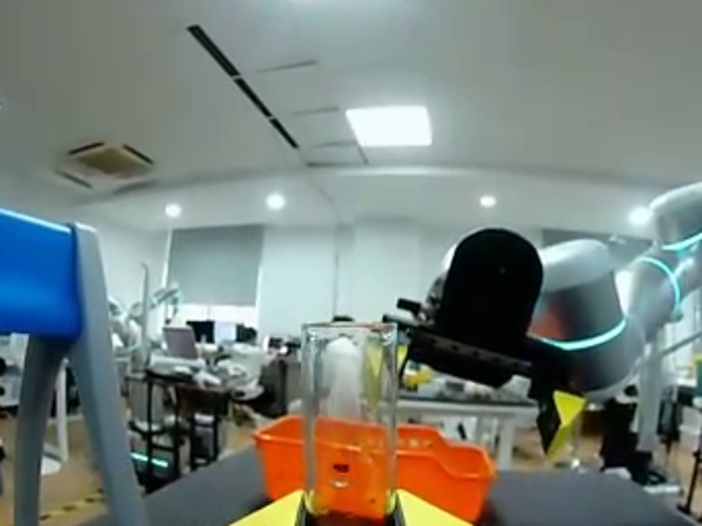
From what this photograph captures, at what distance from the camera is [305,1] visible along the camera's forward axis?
195.2 centimetres

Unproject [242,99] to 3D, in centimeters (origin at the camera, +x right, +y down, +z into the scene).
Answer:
(-76.2, -119.9, 291.4)

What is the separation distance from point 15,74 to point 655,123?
4516mm

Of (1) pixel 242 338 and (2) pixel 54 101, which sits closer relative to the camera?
(2) pixel 54 101

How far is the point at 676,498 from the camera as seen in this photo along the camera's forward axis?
1.493 metres

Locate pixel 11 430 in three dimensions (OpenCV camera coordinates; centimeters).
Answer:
(-291.4, 128.3, 265.7)

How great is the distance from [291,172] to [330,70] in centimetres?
166.6

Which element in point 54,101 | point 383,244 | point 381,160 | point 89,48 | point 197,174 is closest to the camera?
point 89,48

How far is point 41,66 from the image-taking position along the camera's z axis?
212.8 cm

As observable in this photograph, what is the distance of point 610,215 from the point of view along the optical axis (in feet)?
14.180

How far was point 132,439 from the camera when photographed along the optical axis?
2310 mm

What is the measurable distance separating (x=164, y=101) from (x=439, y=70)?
1913 mm

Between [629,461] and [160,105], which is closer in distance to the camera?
[629,461]

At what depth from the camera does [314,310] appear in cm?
550.7

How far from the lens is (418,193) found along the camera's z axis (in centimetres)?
449.6

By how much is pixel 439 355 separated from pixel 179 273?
20.274 ft

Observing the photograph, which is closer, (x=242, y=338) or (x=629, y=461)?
(x=629, y=461)

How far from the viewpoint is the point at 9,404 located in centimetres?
323.1

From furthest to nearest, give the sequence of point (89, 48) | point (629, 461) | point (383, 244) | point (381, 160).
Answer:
point (383, 244) → point (381, 160) → point (89, 48) → point (629, 461)

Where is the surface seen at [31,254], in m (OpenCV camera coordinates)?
(-0.173, -0.012, 0.191)

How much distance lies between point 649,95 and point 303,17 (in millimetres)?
2211

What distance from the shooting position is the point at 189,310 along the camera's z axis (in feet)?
19.026

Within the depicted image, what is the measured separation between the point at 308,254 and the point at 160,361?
12.610ft
